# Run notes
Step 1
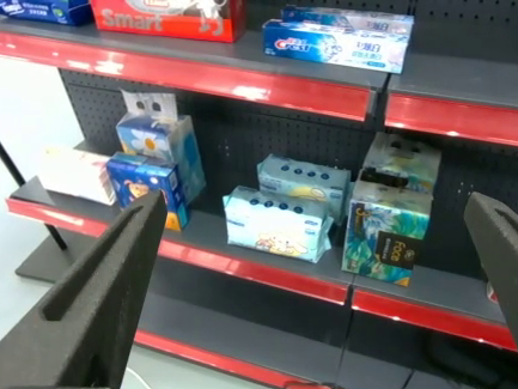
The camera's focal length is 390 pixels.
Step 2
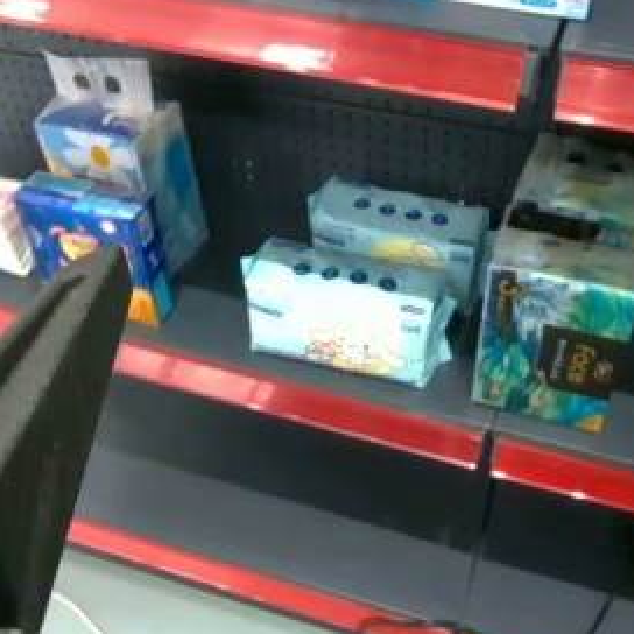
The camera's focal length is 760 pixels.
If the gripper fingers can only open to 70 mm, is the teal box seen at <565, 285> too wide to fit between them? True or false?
True

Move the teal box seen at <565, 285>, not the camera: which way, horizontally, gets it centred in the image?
left

